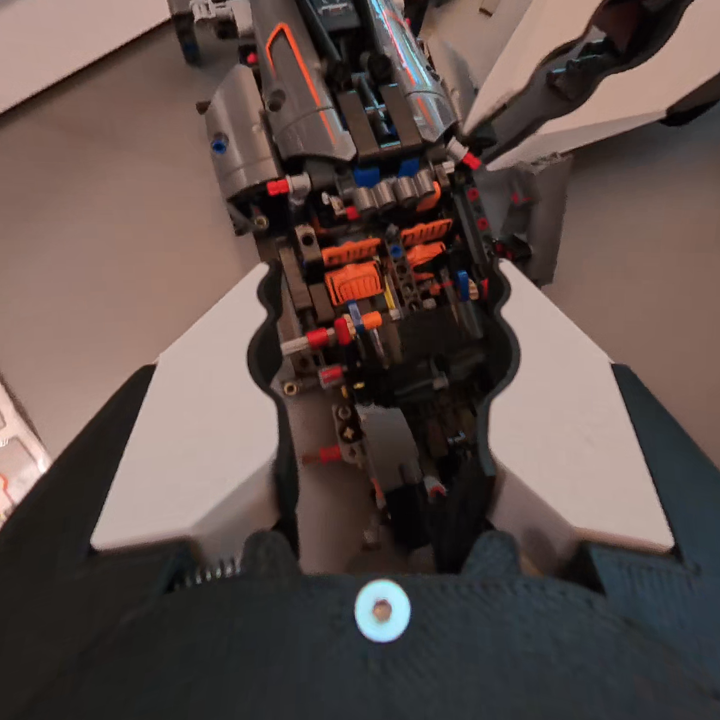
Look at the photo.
In terms of depth, which comes first from the camera: pixel column 306, row 658 or pixel column 79, row 185?
a) pixel column 79, row 185
b) pixel column 306, row 658
b
Give the depth of pixel column 642, row 496 relative to the camera.
a) 2.6 inches
b) 1.8 inches
a
Where along the depth axis is pixel column 659, row 103, counting from the camera?
a) 2.7 inches
b) 5.4 inches
c) 10.9 inches
d) 21.8 inches
b
